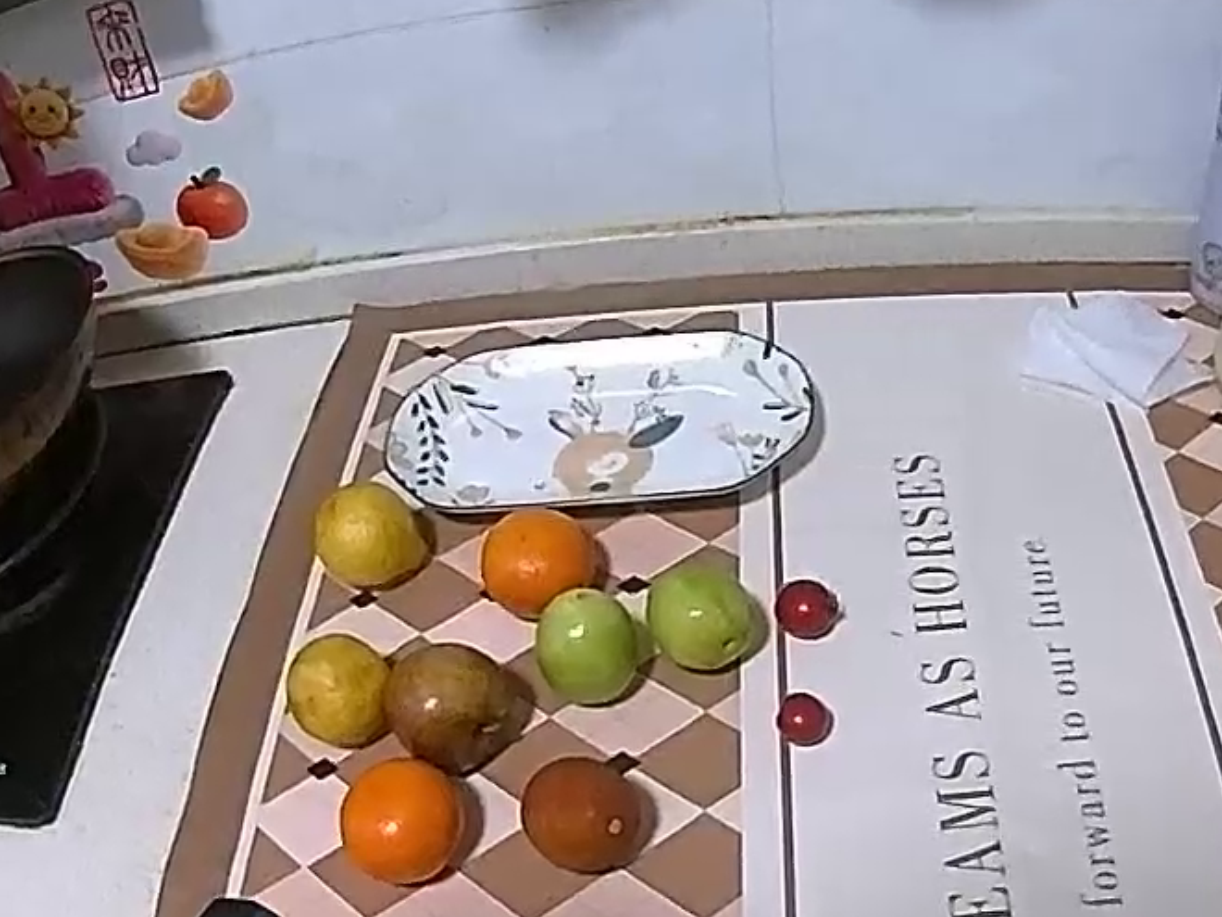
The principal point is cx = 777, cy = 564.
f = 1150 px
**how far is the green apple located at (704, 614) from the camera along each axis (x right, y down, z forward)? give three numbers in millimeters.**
(-35, 17, 597)

